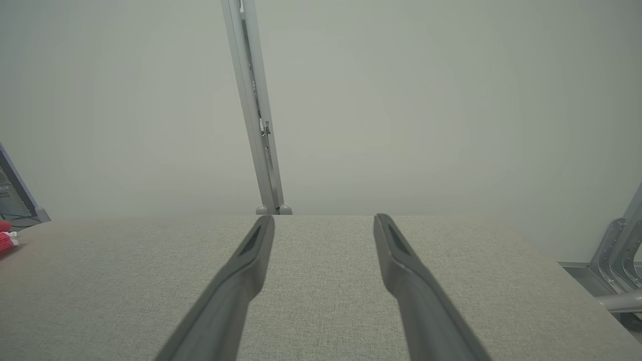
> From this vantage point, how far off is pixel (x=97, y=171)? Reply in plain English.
The z-distance from the camera to pixel (x=97, y=171) is 81.3 centimeters.
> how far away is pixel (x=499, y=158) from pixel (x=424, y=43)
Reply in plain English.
The direct distance between pixel (x=424, y=43) and pixel (x=499, y=158) works out to 32.5 centimeters.
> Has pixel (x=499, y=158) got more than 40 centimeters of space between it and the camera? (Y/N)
Y
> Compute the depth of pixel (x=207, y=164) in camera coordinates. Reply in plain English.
Pixel (x=207, y=164) is at a depth of 74.3 centimeters.
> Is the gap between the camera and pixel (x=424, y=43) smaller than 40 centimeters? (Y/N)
N
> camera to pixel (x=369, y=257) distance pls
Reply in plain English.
The range from the camera to pixel (x=369, y=257) is 34.1 centimeters.
